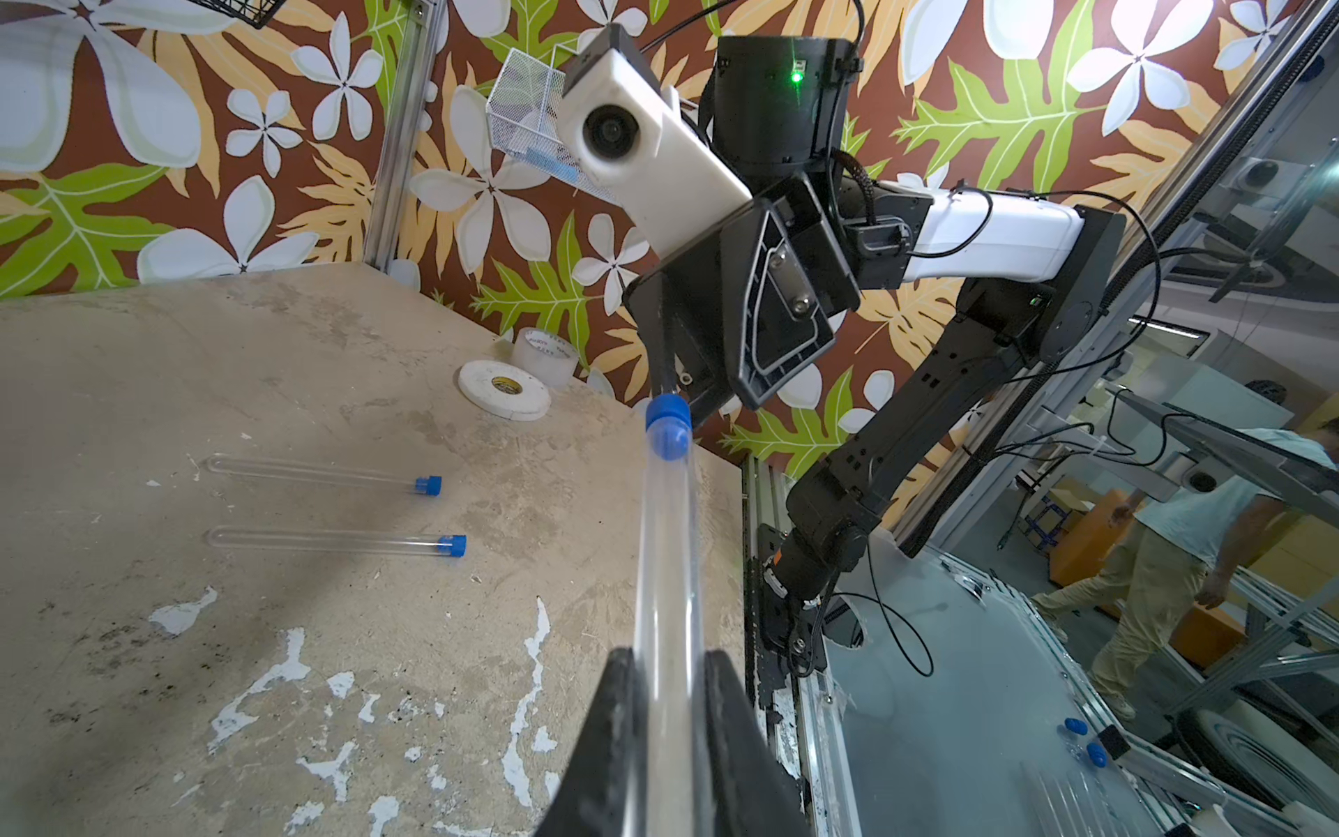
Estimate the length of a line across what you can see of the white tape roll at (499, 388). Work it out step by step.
True size ≈ 11.9 cm
Edge pixels: (459, 374), (549, 406)
Size in pixels = √((549 − 459)² + (406 − 374)²) = 96 px
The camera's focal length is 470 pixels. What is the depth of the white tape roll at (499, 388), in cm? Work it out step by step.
Depth = focal length × true size ÷ size in pixels = 470 × 11.9 ÷ 96 = 58.3 cm
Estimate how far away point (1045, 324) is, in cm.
40.8
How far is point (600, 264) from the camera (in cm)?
77.3
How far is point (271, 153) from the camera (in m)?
0.579
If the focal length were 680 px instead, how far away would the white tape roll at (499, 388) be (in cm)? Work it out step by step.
Depth = focal length × true size ÷ size in pixels = 680 × 11.9 ÷ 96 = 84.3 cm
